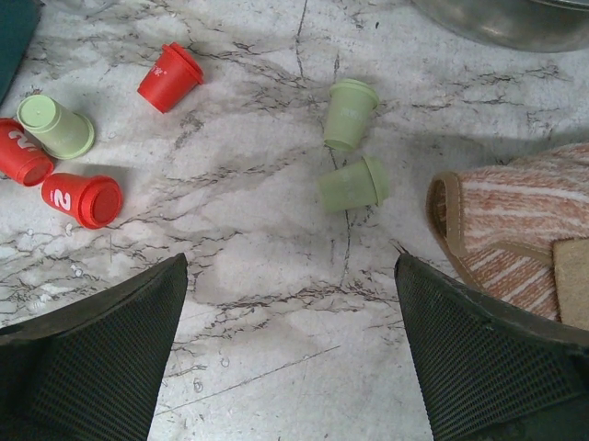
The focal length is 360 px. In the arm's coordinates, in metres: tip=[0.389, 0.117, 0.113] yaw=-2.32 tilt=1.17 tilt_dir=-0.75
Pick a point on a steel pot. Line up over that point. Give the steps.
Steel pot: pixel (526, 25)
Going straight down, the gripper lands at: (288, 291)
Error right in the image ≈ 0.160 m
Error up in the image ≈ 0.168 m
Image right, in the arm's axes = (cos(yaw), sin(yaw)) = (cos(-2.32), sin(-2.32)) = (-0.681, -0.732)
Image up, in the arm's axes = (-sin(yaw), cos(yaw)) = (0.732, -0.681)
Move = error right × image right + error up × image up = 0.160 × (-0.681, -0.732) + 0.168 × (0.732, -0.681) = (0.014, -0.232) m
Goal = tip + move = (0.389, 0.117) + (0.014, -0.232) = (0.403, -0.115) m
Length of the move = √(0.014² + (-0.232)²) = 0.232 m
Lined up before the move (within 0.02 m)? 0.232 ≥ 0.02, so no
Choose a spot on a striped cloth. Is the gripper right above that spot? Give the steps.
Striped cloth: pixel (498, 218)
Going straight down, the gripper lands at: (288, 291)
Error right in the image ≈ 0.116 m
Error up in the image ≈ 0.033 m
Image right, in the arm's axes = (cos(yaw), sin(yaw)) = (cos(-2.32), sin(-2.32)) = (-0.681, -0.732)
Image up, in the arm's axes = (-sin(yaw), cos(yaw)) = (0.732, -0.681)
Move = error right × image right + error up × image up = 0.116 × (-0.681, -0.732) + 0.033 × (0.732, -0.681) = (-0.055, -0.107) m
Goal = tip + move = (0.389, 0.117) + (-0.055, -0.107) = (0.334, 0.010) m
Length of the move = √((-0.055)² + (-0.107)²) = 0.120 m
Lined up (within 0.02 m)? 0.120 ≥ 0.02, so no
